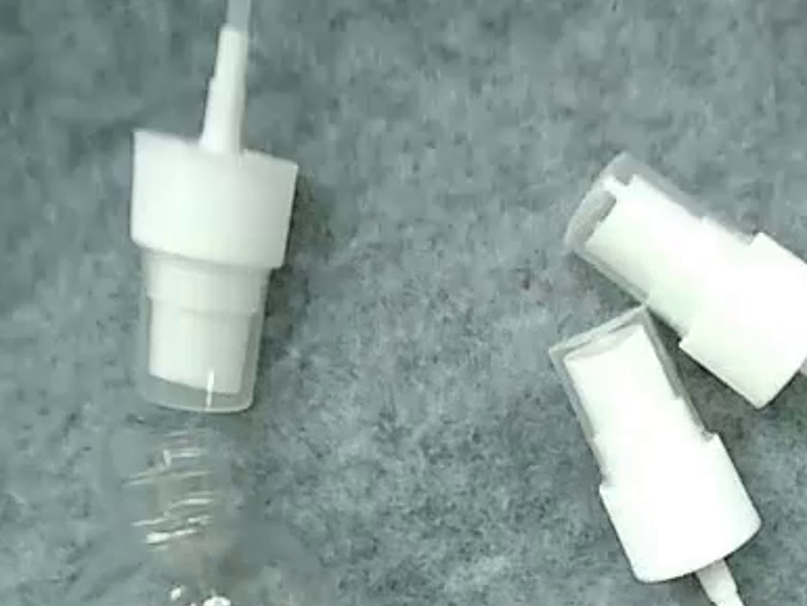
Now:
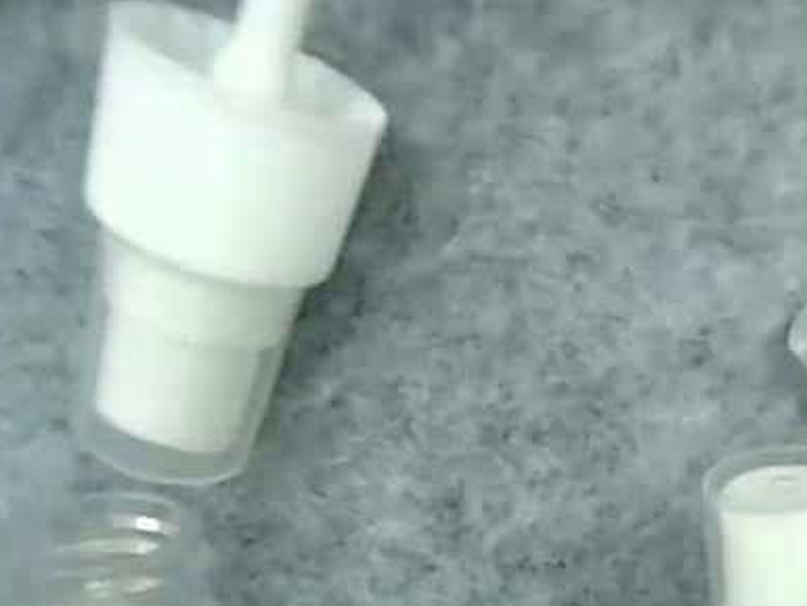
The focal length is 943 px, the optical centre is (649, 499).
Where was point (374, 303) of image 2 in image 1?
[316, 292]
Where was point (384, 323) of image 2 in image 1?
[324, 304]
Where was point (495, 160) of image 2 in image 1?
[372, 187]
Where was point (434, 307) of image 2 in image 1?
[353, 285]
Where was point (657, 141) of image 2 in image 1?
[465, 153]
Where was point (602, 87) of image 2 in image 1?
[426, 129]
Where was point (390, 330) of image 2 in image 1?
[329, 307]
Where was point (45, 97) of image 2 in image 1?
[106, 208]
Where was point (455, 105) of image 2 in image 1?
[343, 158]
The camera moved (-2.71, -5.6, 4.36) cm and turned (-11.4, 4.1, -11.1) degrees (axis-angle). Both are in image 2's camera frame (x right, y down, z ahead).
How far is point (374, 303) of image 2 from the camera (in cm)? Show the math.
In image 1: (316, 292)
Lens distortion: small
Without the rotation = (316, 292) rotated by (11.4, -4.1, 11.1) degrees = (280, -1)
Disparity in y = -1 - 303 = -304 px
Pixels from centre = -1 - 499 = -500 px
Depth = (focal length * move down - pixels from centre * move ahead) / disparity = (943 * (-5.6) - (-500) * 4.36) / (-304) = (-5280.8 - (-2180)) / (-304) = -3100.8 / (-304) = 10.2 cm
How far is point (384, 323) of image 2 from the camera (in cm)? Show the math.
In image 1: (324, 304)
Lens distortion: small
Without the rotation = (324, 304) rotated by (11.4, -4.1, 11.1) degrees = (288, 15)
Disparity in y = 15 - 323 = -308 px
Pixels from centre = 15 - 499 = -484 px
Depth = (focal length * move down - pixels from centre * move ahead) / disparity = (943 * (-5.6) - (-484) * 4.36) / (-308) = (-5280.8 - (-2110.24)) / (-308) = -3170.56 / (-308) = 10.3 cm
